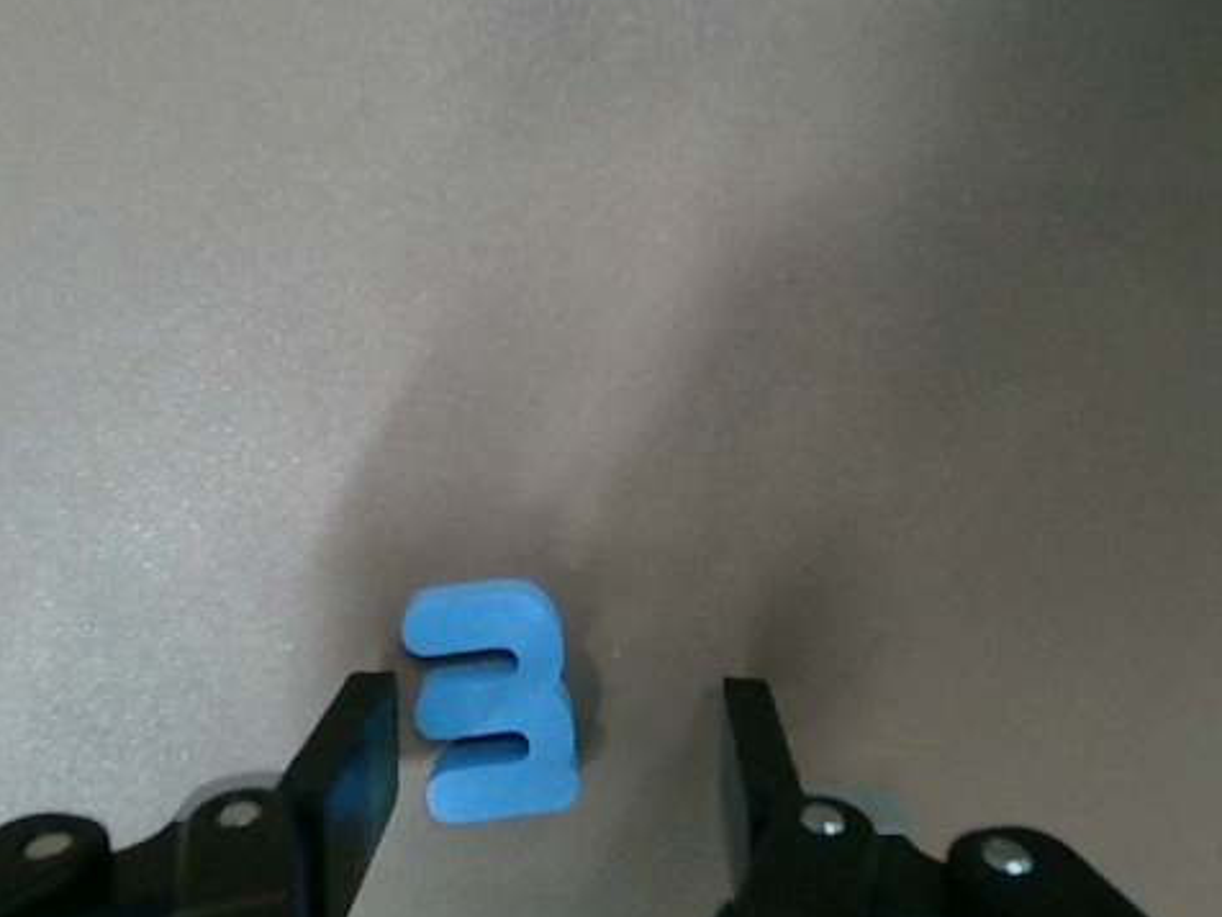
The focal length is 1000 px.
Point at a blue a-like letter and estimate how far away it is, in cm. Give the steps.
Pixel: (504, 723)
Edge pixels: (476, 584), (506, 816)
Span in the image = sqrt((506 - 476)**2 + (816 - 584)**2) = 234 px
Real span ~ 3.7 cm
Depth = focal length * real span / span in the image = 1000 * 3.7 / 234 = 15.8 cm
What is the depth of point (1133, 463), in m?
0.158
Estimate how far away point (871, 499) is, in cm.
15.7
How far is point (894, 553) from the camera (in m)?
0.158
